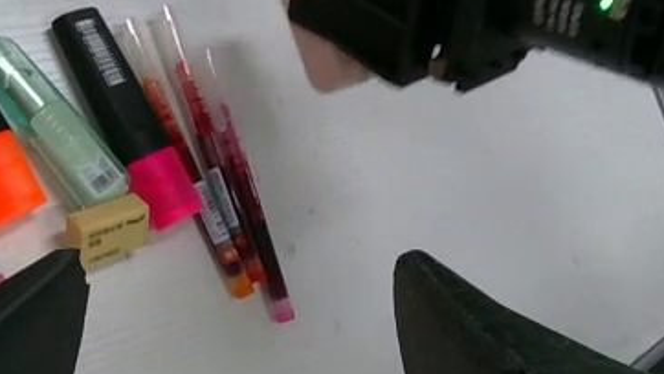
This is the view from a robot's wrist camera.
how far till the fingertips are even with the yellowish eraser @ x=110, y=230
Give it in millimetres. 88 millimeters
gripper has to go left to reach the pink pen @ x=206, y=76? yes
How far is it, along the gripper's heading, from the fingertips to the pink pen @ x=206, y=76? Give it in millimetres. 189 millimeters
